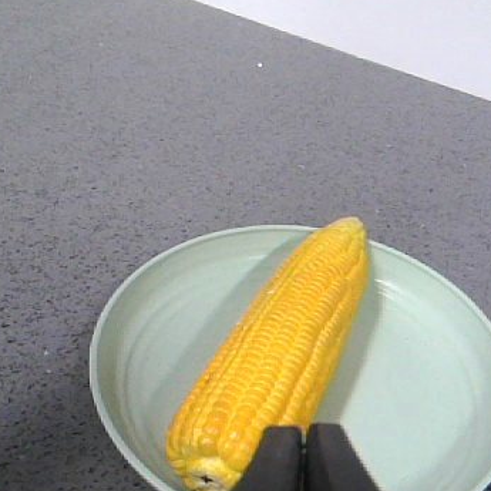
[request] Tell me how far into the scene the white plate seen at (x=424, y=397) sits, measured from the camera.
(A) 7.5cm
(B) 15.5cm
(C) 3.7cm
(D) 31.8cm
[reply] (D) 31.8cm
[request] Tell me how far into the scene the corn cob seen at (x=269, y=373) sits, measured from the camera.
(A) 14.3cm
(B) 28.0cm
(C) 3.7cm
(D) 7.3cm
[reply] (B) 28.0cm
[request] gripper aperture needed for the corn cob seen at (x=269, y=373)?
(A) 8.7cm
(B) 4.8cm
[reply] (B) 4.8cm
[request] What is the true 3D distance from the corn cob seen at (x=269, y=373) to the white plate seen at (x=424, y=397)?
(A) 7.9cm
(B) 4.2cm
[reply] (A) 7.9cm
